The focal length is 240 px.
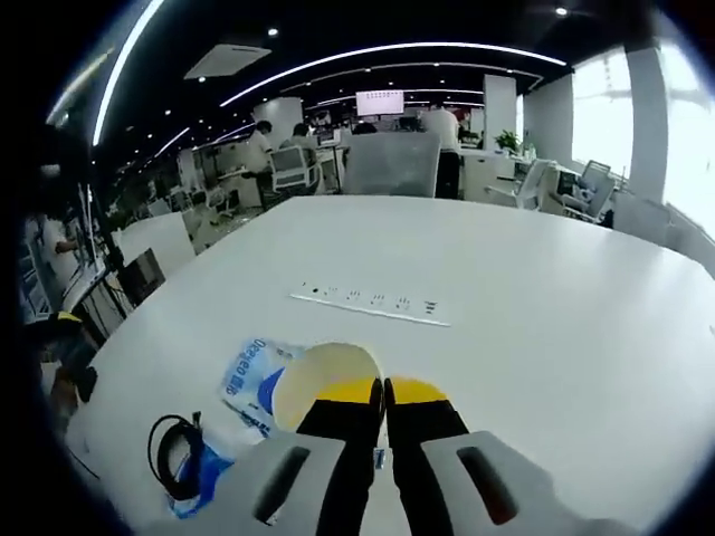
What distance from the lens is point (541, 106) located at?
2873 mm

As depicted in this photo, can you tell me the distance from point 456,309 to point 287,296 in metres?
0.29

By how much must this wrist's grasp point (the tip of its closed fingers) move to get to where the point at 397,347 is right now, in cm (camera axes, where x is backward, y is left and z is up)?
(-17.4, -1.6, -4.4)

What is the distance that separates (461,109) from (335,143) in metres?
3.33

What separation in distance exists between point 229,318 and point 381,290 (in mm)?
283

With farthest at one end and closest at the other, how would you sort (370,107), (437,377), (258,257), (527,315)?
(370,107)
(258,257)
(527,315)
(437,377)

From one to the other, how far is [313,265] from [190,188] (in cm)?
537.6

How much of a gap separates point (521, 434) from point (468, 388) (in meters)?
0.09

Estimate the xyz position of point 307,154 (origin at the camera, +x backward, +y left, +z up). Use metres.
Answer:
(-2.546, 0.840, 1.438)

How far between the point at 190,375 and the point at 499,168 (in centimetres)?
302.4

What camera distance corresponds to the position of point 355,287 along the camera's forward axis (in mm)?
419

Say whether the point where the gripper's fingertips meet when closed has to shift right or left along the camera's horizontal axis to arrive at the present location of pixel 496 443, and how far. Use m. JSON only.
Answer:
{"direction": "right", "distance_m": 0.026}

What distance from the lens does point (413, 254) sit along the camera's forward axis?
19.72 inches

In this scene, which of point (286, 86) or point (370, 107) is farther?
point (286, 86)

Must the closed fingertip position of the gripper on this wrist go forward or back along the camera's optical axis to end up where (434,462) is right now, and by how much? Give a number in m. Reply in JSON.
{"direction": "back", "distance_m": 0.080}

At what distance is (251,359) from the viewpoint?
26.1cm

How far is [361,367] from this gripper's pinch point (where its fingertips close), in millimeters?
22

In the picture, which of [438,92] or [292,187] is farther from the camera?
[438,92]

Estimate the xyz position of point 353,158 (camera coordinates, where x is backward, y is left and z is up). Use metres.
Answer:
(-1.015, 0.108, 0.537)

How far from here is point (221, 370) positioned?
0.27 metres

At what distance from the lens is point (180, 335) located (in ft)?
1.06

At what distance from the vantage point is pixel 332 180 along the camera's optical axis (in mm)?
3258

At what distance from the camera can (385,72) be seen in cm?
384.7

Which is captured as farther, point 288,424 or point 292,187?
point 292,187

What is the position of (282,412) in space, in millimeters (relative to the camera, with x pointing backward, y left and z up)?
(-121, 59, -88)

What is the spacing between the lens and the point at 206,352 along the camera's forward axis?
0.973ft

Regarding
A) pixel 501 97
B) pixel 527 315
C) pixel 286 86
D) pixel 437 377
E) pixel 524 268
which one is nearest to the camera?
pixel 437 377
